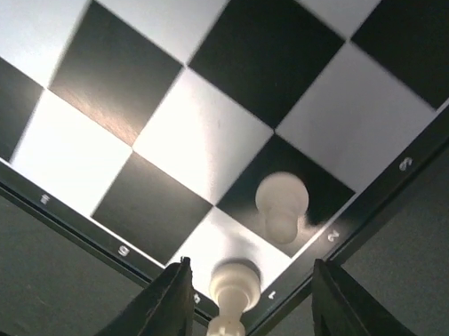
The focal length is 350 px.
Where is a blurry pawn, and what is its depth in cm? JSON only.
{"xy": [280, 203], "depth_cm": 9.7}
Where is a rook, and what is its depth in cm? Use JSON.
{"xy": [228, 309], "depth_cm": 10.6}
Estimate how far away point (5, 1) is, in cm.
9.8
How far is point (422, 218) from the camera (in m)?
0.123
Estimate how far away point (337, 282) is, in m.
0.075
